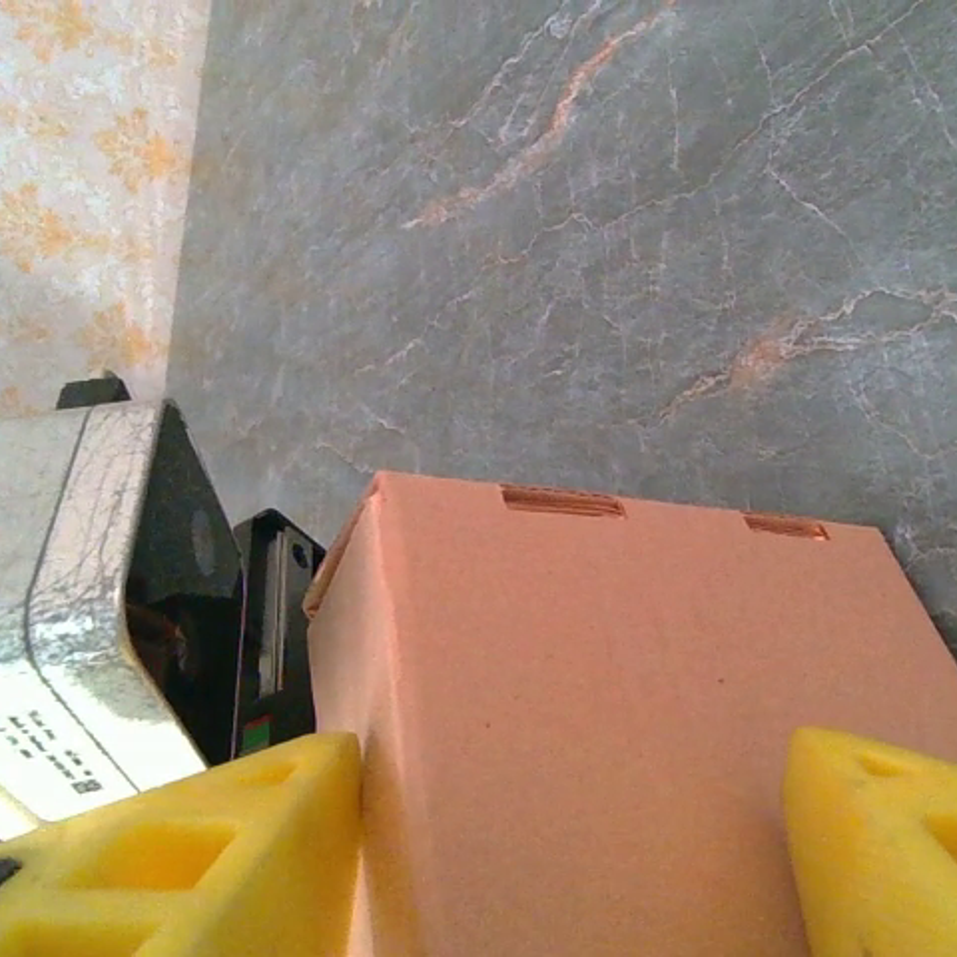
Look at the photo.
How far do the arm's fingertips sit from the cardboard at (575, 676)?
10 millimeters
